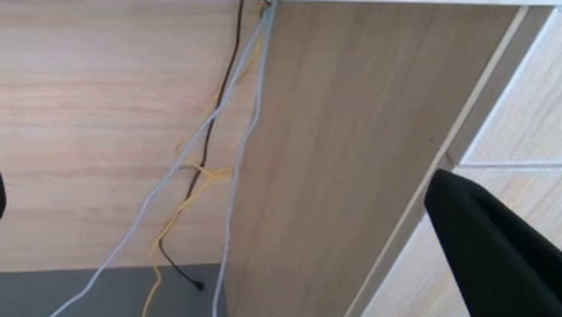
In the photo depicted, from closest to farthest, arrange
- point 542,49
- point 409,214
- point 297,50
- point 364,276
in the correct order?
point 542,49 < point 409,214 < point 364,276 < point 297,50

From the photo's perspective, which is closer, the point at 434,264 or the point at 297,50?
the point at 434,264

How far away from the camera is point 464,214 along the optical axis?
4.80 inches

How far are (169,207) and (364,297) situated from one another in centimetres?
63.5

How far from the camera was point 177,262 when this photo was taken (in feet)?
4.136

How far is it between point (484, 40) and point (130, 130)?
68.7 cm

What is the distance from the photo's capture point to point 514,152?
1.487 feet

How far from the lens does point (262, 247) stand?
93.8 centimetres

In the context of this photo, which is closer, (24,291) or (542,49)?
(542,49)

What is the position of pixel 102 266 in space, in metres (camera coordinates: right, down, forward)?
(-0.413, 0.249, 1.212)

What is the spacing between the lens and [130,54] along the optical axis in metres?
0.872

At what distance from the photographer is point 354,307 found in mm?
607

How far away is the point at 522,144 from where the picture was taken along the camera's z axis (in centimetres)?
44.9

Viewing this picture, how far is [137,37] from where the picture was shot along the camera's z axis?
0.854 metres

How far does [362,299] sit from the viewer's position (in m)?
0.587

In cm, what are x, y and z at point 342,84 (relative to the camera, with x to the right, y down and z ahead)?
(6.5, -8.1, 64.5)

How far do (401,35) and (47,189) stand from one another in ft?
2.517

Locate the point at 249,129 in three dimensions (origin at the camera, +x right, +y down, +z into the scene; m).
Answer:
(-0.060, -0.051, 1.002)

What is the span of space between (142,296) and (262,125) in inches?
20.52

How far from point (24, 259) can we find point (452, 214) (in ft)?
3.991

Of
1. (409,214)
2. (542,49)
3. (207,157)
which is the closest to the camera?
(542,49)

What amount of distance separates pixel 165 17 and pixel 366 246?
48.2 cm

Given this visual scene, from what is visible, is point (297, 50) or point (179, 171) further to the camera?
point (179, 171)
